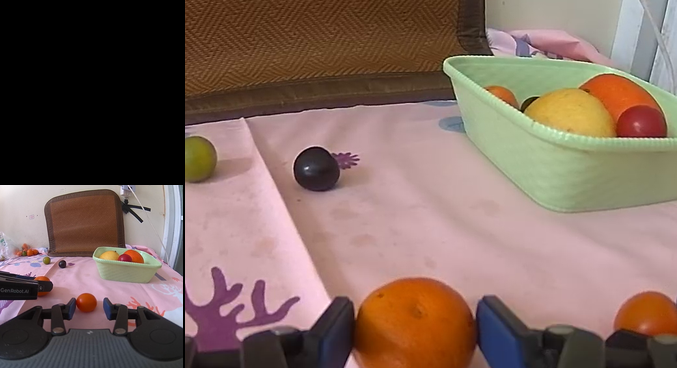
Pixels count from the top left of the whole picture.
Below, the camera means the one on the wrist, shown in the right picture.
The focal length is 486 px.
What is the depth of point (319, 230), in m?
0.23
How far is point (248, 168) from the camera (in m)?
0.27
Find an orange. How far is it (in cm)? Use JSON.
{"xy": [414, 350], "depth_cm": 13.1}
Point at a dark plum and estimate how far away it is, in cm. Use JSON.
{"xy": [315, 169], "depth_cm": 25.5}
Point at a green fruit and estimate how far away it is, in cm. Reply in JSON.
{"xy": [194, 158], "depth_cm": 24.9}
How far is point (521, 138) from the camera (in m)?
0.26
